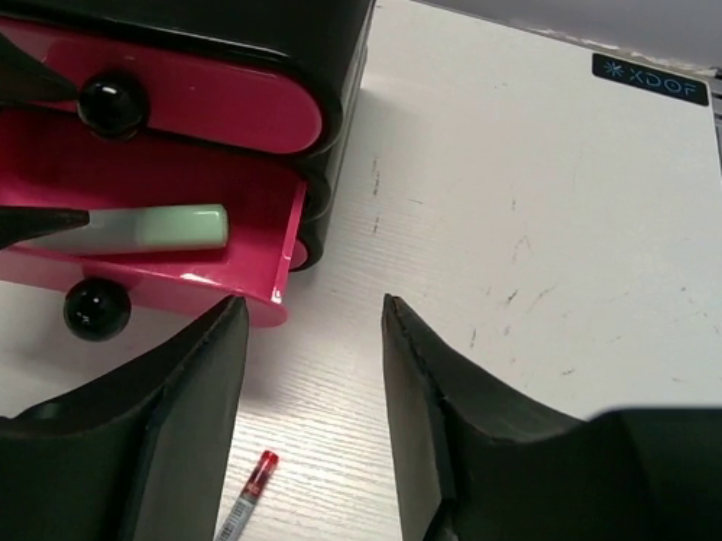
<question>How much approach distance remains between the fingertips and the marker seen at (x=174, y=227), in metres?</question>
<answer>Approx. 0.107 m</answer>
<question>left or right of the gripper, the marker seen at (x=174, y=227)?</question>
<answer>Left</answer>
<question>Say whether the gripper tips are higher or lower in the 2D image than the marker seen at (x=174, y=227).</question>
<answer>Lower</answer>
